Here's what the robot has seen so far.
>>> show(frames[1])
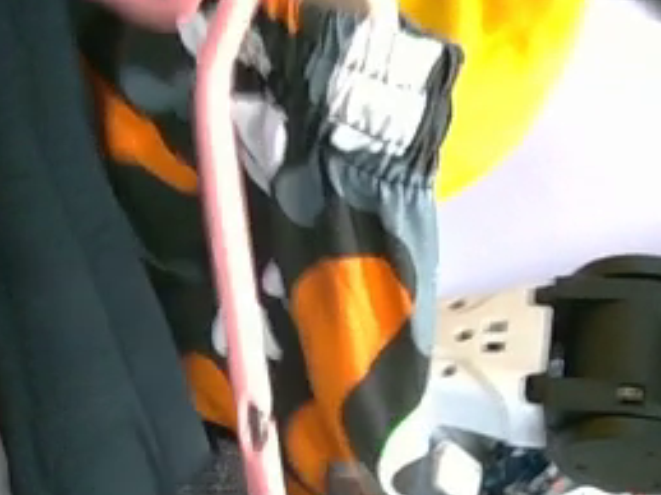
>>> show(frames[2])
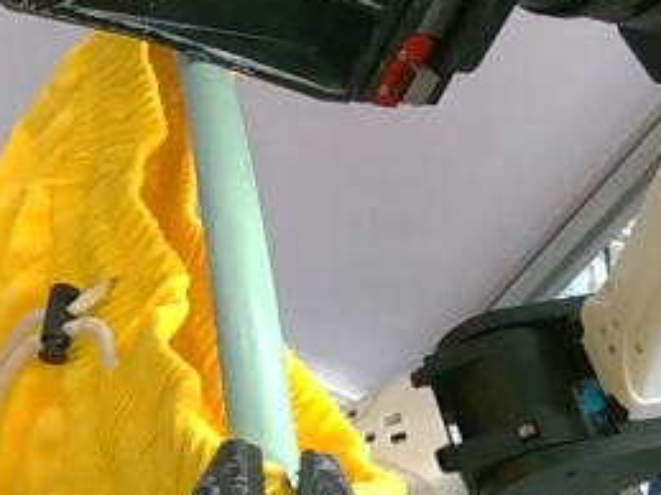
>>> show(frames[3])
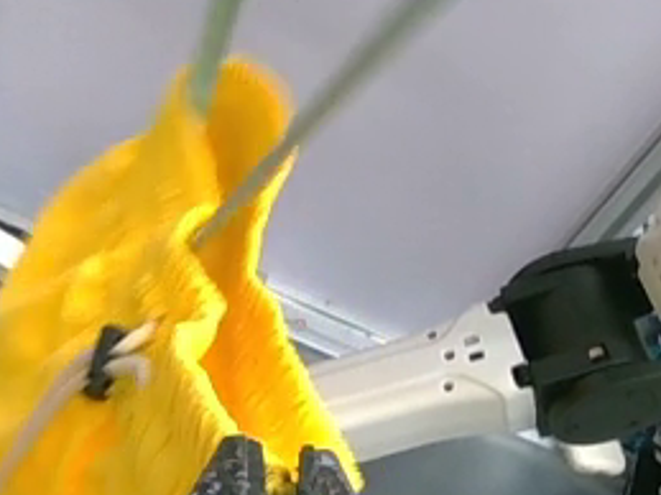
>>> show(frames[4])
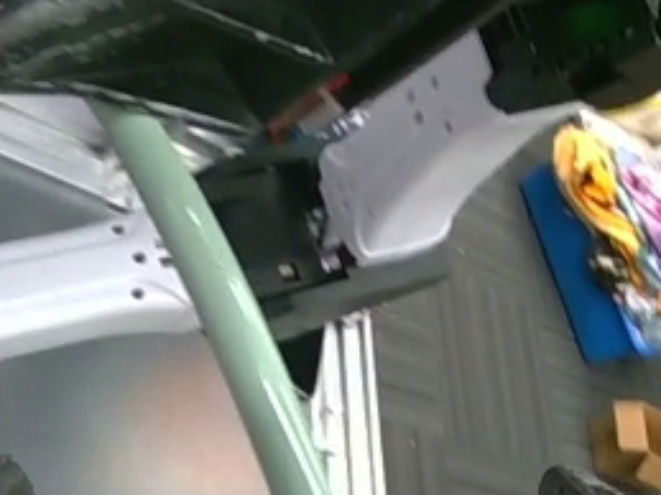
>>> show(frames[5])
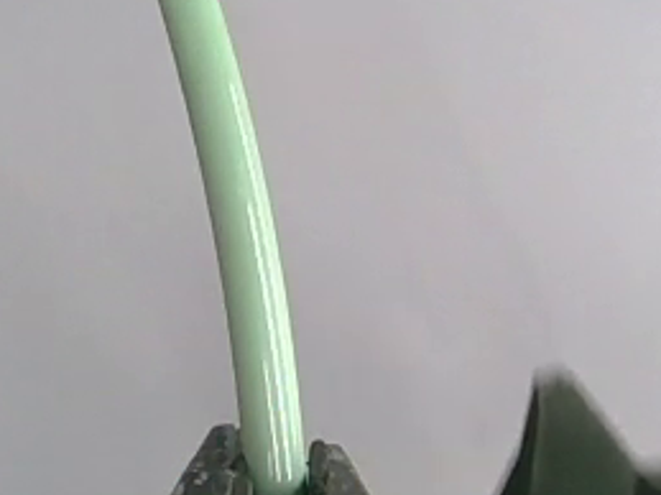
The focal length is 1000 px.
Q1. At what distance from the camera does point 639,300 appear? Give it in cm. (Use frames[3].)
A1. About 53.8 cm.

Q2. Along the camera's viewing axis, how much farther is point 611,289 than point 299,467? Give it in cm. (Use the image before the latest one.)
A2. About 268.2 cm further away.

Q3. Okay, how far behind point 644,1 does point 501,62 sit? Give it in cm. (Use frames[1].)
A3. It's 17.9 cm farther away.

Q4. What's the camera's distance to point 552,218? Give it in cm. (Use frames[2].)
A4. Depth: 75.0 cm.

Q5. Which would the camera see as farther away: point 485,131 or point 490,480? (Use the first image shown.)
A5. That would be point 490,480.

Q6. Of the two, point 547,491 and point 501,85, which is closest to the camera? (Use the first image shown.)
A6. Pretty sure it's point 501,85.

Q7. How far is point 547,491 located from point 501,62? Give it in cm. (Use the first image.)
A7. Approximately 65.8 cm.

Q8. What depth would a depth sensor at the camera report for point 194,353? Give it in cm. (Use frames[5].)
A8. Depth: 61.6 cm.

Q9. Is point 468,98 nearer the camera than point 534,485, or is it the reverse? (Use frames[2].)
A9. Point 534,485 is nearer the lens.

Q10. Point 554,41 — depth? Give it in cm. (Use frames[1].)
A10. Its depth is about 31.8 cm.

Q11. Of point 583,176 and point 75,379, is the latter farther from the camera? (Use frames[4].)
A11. No.

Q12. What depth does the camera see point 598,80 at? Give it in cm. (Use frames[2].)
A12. Around 67.0 cm.

